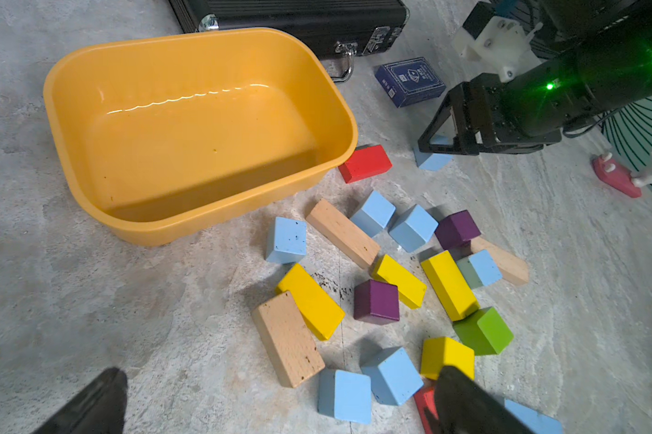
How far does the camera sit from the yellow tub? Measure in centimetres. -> 32.4
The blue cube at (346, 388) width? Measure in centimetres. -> 3.8
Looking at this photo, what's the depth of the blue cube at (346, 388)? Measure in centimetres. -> 22.9
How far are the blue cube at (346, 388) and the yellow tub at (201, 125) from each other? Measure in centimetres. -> 26.0
